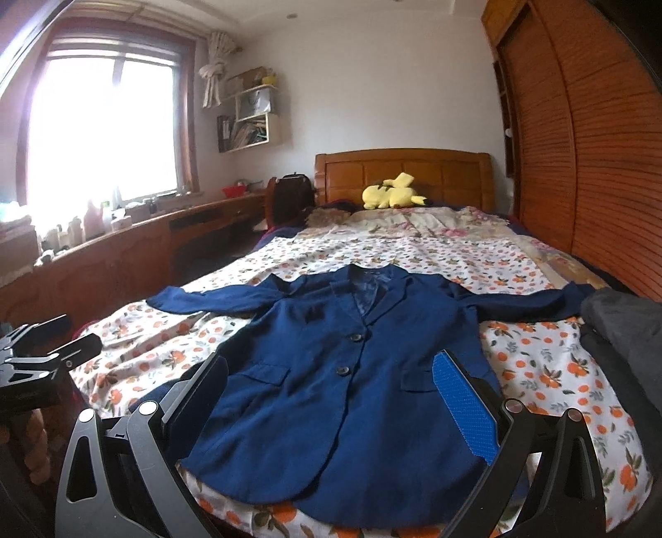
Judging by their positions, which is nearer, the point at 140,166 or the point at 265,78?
the point at 140,166

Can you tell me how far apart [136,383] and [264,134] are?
2175mm

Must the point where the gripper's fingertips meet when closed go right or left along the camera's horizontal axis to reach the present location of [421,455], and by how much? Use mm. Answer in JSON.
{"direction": "right", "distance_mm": 92}

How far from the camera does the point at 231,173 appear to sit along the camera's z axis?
7.217 feet

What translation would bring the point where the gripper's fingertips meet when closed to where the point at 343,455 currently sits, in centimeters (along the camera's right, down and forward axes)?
(1.1, 15.0, 9.7)

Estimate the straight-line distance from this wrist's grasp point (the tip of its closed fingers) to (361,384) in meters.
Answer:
0.240

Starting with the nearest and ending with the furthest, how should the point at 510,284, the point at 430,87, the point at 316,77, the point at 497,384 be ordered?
the point at 497,384 → the point at 510,284 → the point at 430,87 → the point at 316,77

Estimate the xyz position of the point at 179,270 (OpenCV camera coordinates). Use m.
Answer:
(-0.891, -0.064, 1.297)

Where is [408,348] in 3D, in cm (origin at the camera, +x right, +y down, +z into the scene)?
(12.8, 11.1, 40.3)

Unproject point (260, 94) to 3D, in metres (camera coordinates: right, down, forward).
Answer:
(-0.632, -1.662, 1.747)

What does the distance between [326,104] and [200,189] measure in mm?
1327

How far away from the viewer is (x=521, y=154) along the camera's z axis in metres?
1.171

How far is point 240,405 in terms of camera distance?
0.310 metres

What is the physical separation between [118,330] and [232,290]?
1.180 ft

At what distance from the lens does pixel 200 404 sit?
0.079m

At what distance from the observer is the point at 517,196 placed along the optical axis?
4.320 feet

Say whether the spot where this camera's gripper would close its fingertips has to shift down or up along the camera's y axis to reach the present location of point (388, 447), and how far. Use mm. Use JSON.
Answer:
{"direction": "down", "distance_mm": 141}

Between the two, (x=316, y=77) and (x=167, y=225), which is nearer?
(x=167, y=225)

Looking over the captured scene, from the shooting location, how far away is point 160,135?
4.768 ft

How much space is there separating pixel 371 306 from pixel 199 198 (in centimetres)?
192.2

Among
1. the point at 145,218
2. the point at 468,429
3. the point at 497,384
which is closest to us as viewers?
the point at 468,429

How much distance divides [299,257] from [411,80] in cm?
187.8

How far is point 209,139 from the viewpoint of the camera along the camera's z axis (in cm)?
185.7

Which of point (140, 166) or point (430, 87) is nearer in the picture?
point (140, 166)

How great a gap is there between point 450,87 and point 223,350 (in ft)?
7.718

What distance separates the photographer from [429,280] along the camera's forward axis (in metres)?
0.644

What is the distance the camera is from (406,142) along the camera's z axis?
70.85 inches
